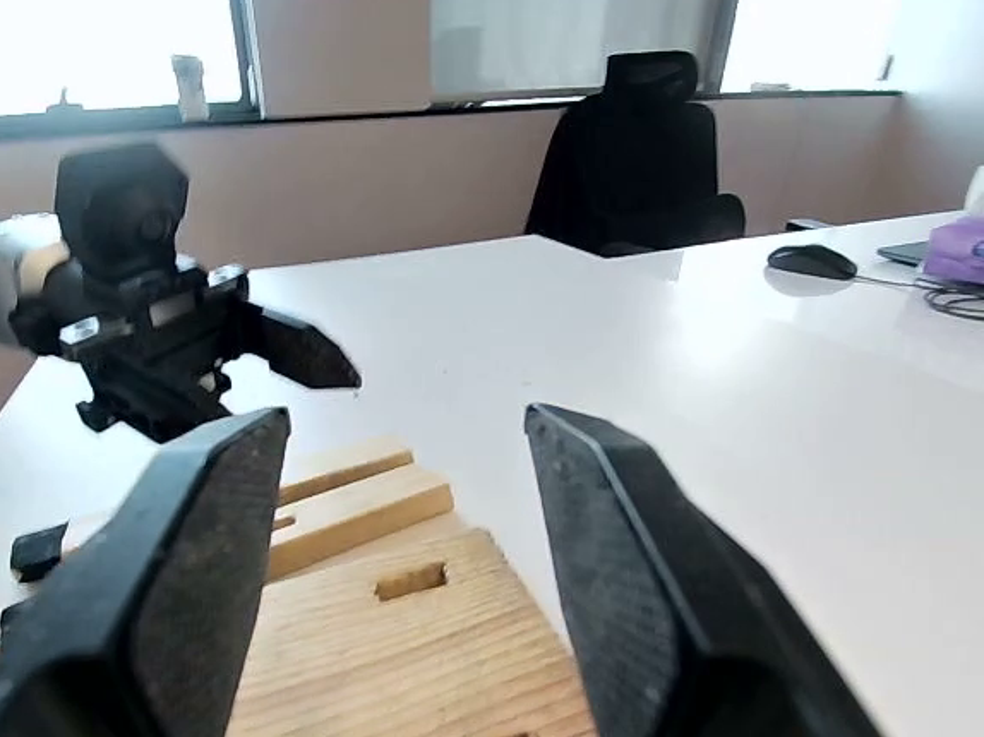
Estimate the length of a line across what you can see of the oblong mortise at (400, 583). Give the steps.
True size ~ 3.5 cm
Opposite edges: (374, 591), (445, 572)
Size in pixels = sqrt((445 - 374)**2 + (591 - 572)**2) = 73 px
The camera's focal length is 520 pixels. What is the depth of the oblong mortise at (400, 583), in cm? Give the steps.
Depth = focal length * true size / size in pixels = 520 * 3.5 / 73 = 24.9 cm
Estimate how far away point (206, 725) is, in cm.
6.8
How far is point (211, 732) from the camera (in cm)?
7.0
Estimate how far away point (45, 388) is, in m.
0.520
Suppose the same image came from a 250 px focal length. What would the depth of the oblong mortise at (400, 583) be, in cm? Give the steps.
Depth = focal length * true size / size in pixels = 250 * 3.5 / 73 = 12.0 cm
